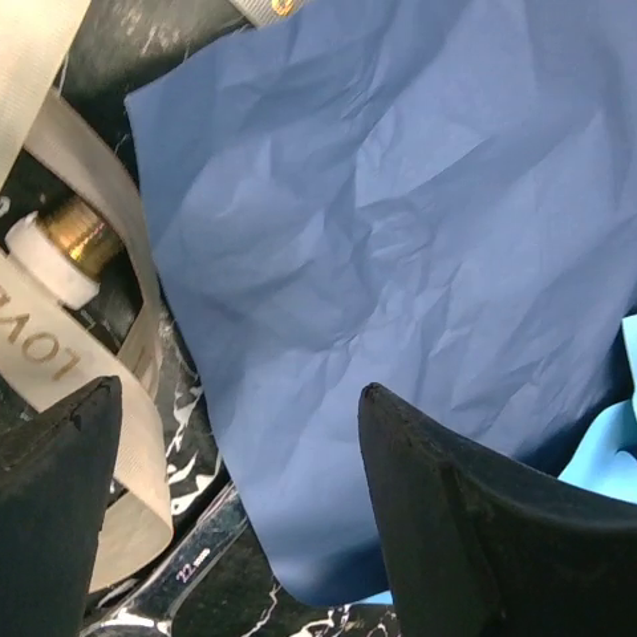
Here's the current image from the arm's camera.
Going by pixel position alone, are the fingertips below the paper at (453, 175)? Yes
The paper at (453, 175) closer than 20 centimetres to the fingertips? Yes
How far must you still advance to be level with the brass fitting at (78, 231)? 3.2 centimetres
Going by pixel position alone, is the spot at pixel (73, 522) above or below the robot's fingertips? Below
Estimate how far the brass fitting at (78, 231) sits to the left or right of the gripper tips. 4.1 centimetres left
